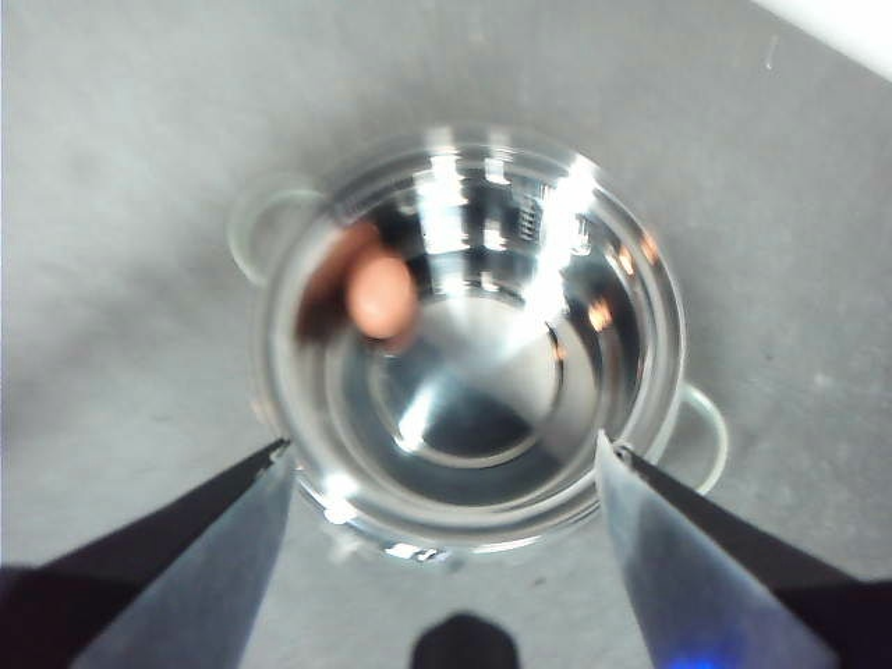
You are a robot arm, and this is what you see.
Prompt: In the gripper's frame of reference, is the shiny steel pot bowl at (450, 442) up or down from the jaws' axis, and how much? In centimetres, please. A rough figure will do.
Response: 15 cm down

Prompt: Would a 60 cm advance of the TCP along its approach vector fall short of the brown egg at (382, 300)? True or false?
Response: false

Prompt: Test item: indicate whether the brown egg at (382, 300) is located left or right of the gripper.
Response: left

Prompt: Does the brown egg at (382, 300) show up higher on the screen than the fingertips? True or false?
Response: true

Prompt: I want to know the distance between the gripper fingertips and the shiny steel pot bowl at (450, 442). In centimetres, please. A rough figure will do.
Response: 30 cm

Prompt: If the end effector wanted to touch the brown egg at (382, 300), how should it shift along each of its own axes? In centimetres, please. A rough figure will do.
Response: 5 cm left, then 5 cm down, then 26 cm forward

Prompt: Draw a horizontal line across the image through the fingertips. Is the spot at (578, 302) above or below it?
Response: above

